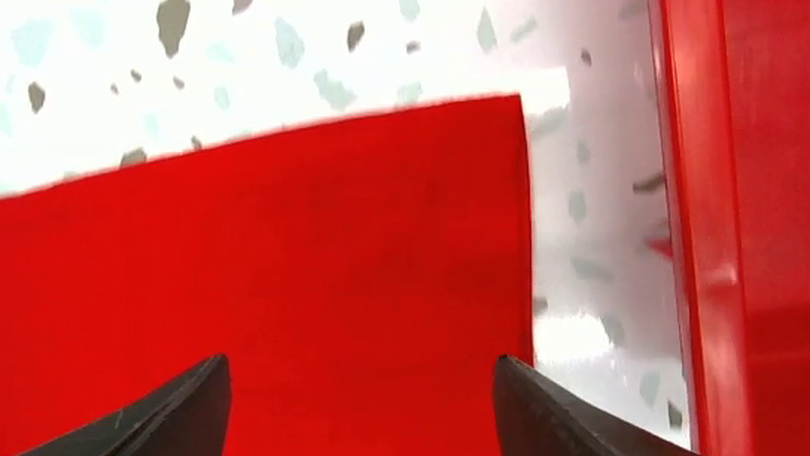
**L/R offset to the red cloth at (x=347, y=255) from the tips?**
0.6 centimetres to the left, roughly.

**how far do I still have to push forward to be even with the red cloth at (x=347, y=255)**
9.3 centimetres ahead.

